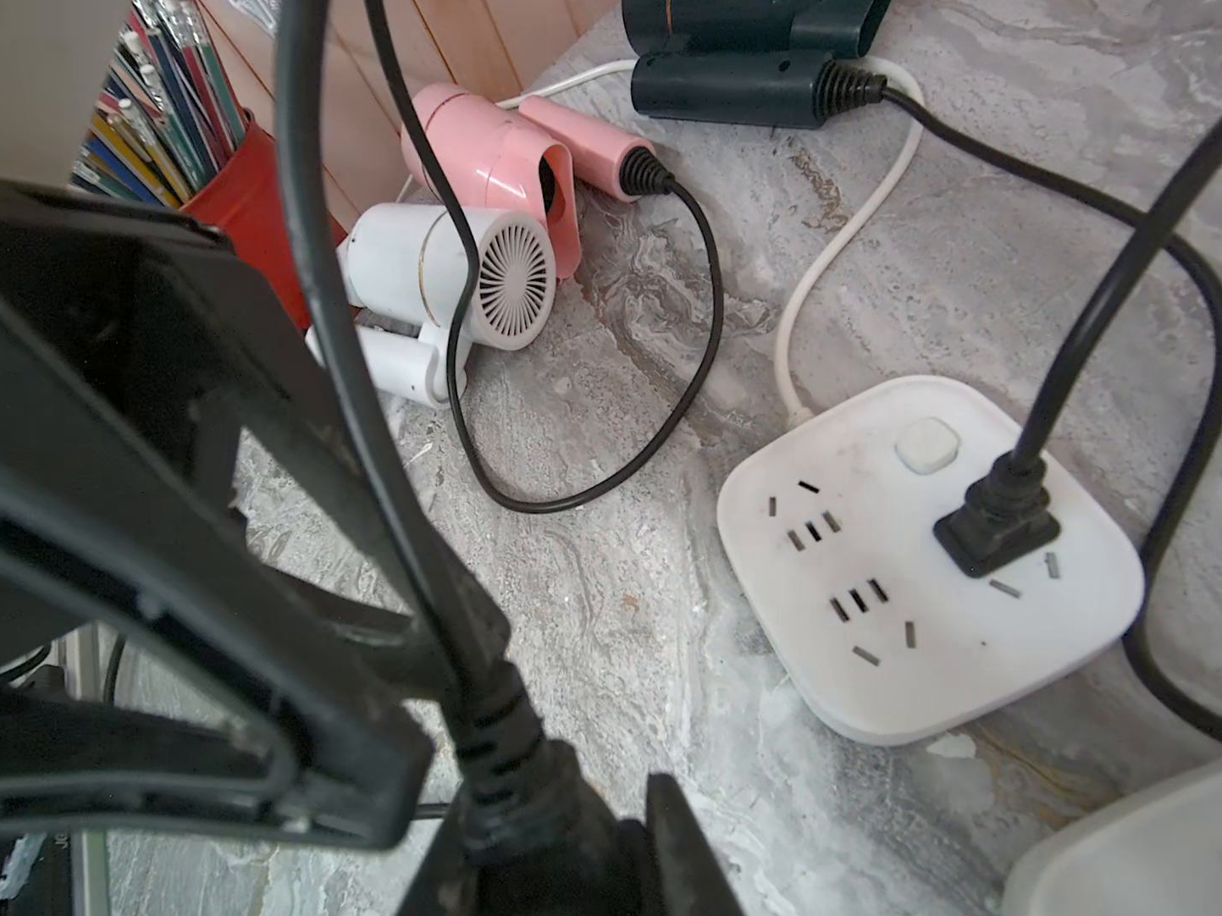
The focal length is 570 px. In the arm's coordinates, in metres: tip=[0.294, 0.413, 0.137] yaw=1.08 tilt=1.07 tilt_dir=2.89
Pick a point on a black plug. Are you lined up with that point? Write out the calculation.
Black plug: pixel (541, 853)
Spot straight below the gripper: (577, 807)
Gap right in the image ≈ 0.007 m, ignoring height (the point only appears left of the landing spot because of the viewpoint)
Gap up in the image ≈ -0.007 m
Image right, in the arm's axes = (cos(yaw), sin(yaw)) = (cos(1.08), sin(1.08)) = (0.471, 0.882)
Image up, in the arm's axes = (-sin(yaw), cos(yaw)) = (-0.882, 0.471)
Move = gap right × image right + gap up × image up = 0.007 × (0.471, 0.882) + (-0.007) × (-0.882, 0.471) = (0.009, 0.003) m
Target = tip + move = (0.294, 0.413) + (0.009, 0.003) = (0.303, 0.416) m
Distance to move = √(0.009² + 0.003²) = 0.009 m
Lined up (within 0.02 m)? 0.009 < 0.02, so yes
